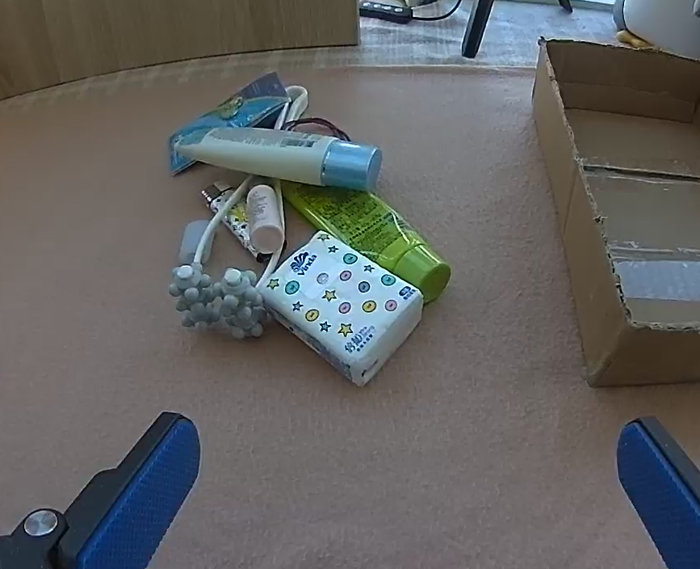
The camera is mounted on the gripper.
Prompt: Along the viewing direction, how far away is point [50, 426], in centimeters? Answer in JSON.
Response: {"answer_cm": 25.5}

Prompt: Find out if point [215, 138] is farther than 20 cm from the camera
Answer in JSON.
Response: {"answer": true}

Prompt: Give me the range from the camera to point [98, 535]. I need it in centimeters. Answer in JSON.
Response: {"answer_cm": 6.8}

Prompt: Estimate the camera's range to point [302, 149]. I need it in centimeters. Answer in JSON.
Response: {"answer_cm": 30.4}

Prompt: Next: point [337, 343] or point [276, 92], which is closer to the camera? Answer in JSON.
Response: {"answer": "point [337, 343]"}

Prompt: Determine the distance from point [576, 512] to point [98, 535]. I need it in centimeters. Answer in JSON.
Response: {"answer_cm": 20.8}

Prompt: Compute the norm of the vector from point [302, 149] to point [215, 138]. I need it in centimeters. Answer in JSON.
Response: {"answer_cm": 6.6}

